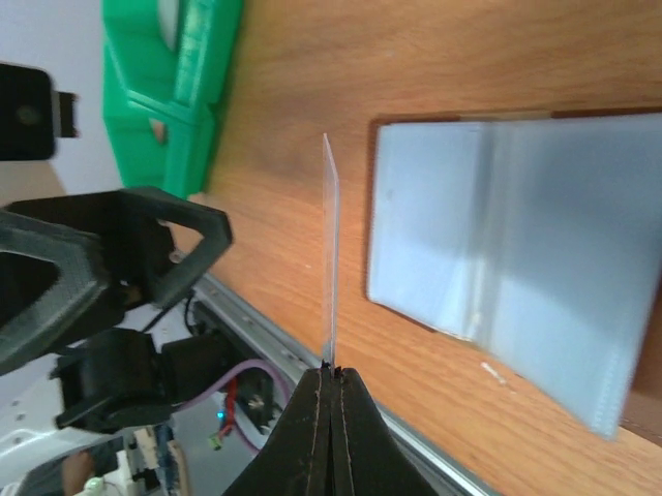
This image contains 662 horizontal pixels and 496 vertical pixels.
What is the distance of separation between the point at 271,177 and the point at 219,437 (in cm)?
26.0

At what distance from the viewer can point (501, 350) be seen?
16.4 cm

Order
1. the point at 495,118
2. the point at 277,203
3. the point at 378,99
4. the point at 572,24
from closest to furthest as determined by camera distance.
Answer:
the point at 572,24
the point at 495,118
the point at 378,99
the point at 277,203

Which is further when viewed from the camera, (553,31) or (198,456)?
(198,456)

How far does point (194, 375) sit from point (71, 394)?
0.337 feet

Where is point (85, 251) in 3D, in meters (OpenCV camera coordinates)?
(-0.074, 0.002, 0.123)

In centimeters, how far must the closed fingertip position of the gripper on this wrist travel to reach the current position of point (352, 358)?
17.8

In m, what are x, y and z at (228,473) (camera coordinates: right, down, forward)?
(-0.125, 0.287, 0.505)

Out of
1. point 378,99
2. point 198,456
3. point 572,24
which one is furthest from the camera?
point 198,456

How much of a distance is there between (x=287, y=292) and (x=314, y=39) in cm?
18.6

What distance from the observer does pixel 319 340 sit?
29.9 centimetres

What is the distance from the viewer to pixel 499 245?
0.524 ft

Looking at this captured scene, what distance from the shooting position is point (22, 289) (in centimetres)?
17.6

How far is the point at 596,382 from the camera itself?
12.3cm

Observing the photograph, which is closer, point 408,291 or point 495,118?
point 495,118

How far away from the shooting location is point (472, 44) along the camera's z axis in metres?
0.170

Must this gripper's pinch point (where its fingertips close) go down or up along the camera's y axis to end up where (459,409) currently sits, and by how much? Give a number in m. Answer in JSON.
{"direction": "down", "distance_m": 0.047}

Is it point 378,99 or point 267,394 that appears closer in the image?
point 378,99

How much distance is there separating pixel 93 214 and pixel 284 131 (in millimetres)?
150

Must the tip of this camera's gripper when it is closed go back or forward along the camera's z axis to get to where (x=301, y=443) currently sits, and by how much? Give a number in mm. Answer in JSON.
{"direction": "back", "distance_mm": 35}

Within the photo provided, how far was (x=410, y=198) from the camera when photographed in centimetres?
19.6

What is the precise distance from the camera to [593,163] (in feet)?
0.402

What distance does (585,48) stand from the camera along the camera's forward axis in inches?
5.36

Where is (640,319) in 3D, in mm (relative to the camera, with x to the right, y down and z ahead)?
(86, 21, 110)

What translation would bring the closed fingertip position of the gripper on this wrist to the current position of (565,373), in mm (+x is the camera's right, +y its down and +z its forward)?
(78, 9, 38)

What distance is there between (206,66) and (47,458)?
0.366 m

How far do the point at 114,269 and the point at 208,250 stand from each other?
6.7 centimetres
